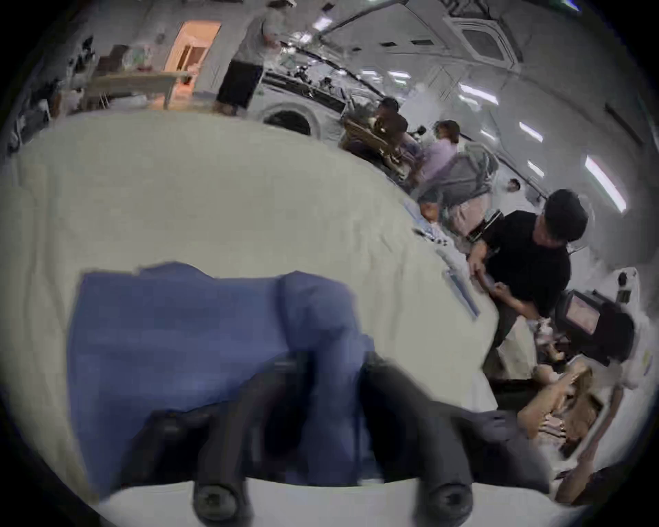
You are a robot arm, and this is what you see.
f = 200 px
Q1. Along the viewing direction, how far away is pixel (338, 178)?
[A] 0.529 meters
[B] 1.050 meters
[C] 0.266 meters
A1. [A]

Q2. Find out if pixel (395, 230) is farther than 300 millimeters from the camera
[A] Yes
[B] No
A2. [A]

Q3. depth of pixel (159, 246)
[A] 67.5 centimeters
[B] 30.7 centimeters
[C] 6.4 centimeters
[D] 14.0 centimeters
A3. [D]

